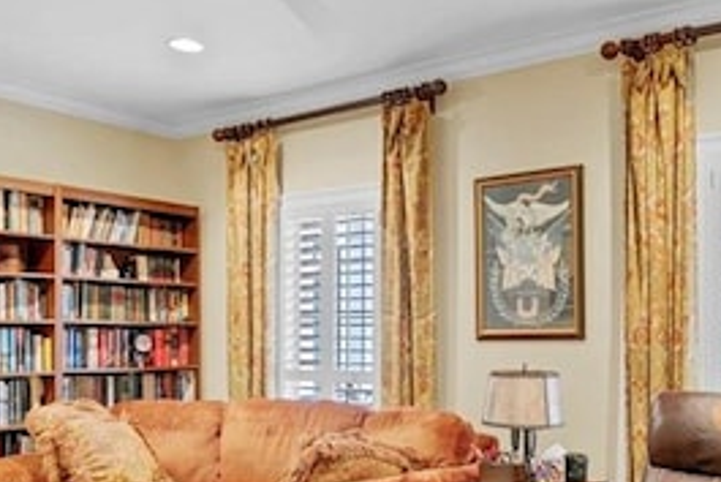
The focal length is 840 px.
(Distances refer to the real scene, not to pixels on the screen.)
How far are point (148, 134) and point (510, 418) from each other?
381cm

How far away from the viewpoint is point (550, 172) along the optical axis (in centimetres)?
414

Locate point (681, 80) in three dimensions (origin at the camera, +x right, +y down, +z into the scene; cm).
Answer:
(143, -72, 363)

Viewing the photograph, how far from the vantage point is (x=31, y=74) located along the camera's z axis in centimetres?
526

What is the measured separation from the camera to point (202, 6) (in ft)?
13.6

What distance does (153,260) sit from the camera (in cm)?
595

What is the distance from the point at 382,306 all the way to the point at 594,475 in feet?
5.10

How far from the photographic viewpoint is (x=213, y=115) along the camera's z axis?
594 cm

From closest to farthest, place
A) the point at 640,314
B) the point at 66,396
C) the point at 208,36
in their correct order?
the point at 640,314 < the point at 208,36 < the point at 66,396

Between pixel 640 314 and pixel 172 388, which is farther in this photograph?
pixel 172 388

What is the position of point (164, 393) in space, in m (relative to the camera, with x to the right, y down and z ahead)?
(-1.26, 1.04, 5.87)

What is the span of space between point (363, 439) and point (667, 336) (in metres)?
1.39

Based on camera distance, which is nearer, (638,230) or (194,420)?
(638,230)

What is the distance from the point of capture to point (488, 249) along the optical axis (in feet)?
14.3

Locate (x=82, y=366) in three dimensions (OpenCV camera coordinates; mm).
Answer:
(-1622, 784, 5433)

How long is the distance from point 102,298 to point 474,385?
2503mm

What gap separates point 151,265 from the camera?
19.5ft

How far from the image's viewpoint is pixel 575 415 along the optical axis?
12.8 ft

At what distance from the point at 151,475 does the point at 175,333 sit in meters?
1.64

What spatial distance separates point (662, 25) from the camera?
3.81 metres

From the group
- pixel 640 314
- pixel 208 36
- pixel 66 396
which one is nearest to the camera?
pixel 640 314

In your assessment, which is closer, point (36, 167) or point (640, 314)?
point (640, 314)

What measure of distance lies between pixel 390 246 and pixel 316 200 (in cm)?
83
